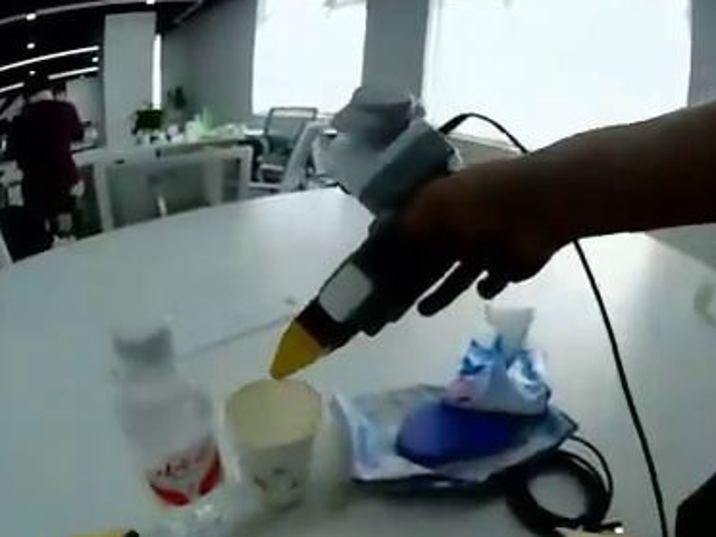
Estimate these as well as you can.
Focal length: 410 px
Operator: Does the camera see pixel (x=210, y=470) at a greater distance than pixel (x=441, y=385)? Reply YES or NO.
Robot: NO
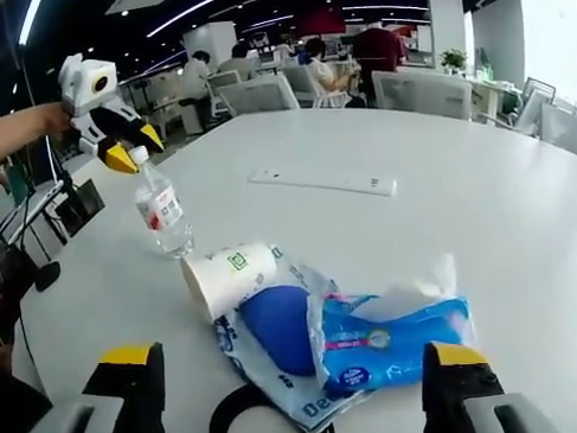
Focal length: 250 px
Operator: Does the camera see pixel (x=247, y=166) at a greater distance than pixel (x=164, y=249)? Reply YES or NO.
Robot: YES
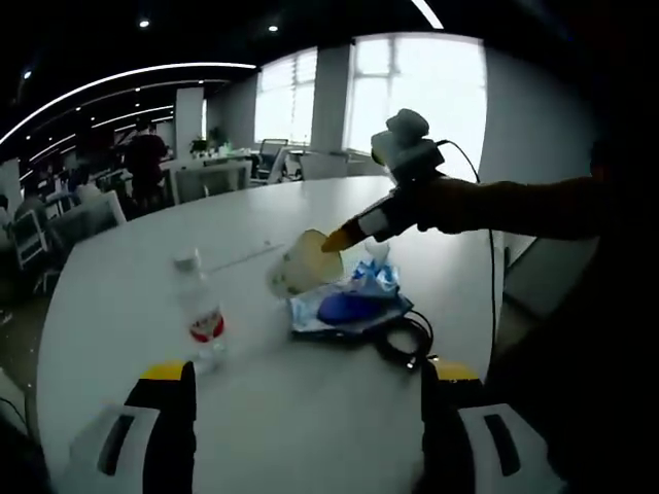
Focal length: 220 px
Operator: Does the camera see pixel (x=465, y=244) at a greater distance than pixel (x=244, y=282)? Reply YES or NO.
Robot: YES
